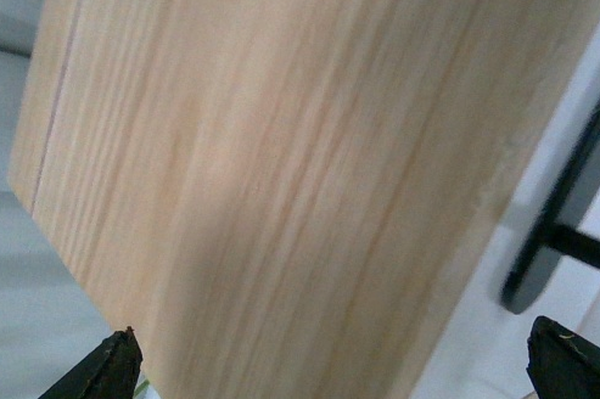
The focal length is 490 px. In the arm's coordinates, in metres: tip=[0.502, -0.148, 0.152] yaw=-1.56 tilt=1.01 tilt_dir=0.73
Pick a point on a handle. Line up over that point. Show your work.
Handle: at (599, 153)
Going straight down, the gripper lands at: (342, 322)
Error right in the image ≈ 0.043 m
Error up in the image ≈ 0.040 m
Image right, in the arm's axes = (cos(yaw), sin(yaw)) = (cos(-1.56), sin(-1.56)) = (0.011, -1.000)
Image up, in the arm's axes = (-sin(yaw), cos(yaw)) = (1.000, 0.011)
Move = error right × image right + error up × image up = 0.043 × (0.011, -1.000) + 0.040 × (1.000, 0.011) = (0.040, -0.043) m
New position = tip + move = (0.502, -0.148) + (0.040, -0.043) = (0.542, -0.191) m
Distance to move = √(0.040² + (-0.043)²) = 0.059 m
Lined up before the move (within 0.02 m)? 0.059 ≥ 0.02, so no
